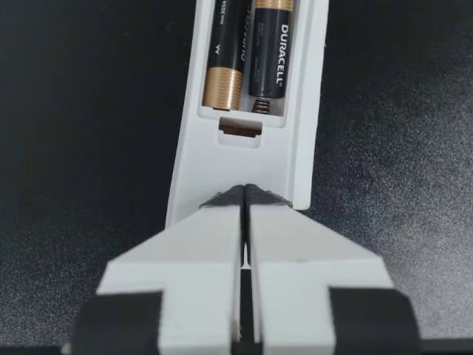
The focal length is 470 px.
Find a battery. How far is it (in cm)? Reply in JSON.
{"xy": [230, 25], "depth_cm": 18.2}
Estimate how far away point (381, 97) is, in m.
0.207
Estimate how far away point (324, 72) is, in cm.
20.7
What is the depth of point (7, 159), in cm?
19.9
